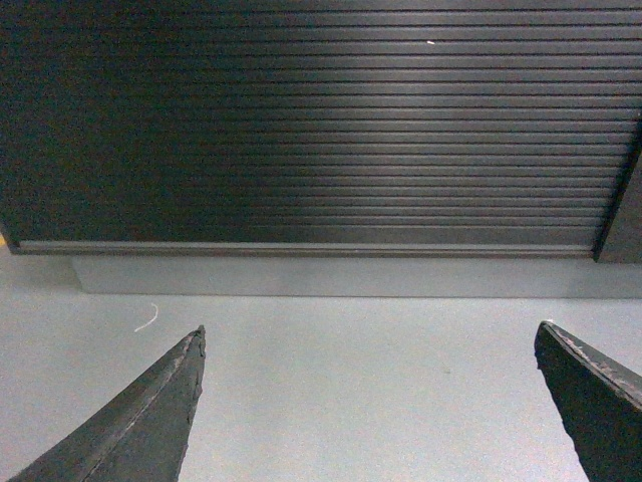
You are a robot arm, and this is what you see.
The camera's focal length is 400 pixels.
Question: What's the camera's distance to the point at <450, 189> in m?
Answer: 0.818

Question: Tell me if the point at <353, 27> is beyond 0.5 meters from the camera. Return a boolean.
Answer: True

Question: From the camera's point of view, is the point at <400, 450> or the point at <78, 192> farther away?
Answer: point at <78, 192>

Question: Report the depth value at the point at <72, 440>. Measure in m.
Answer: 0.069

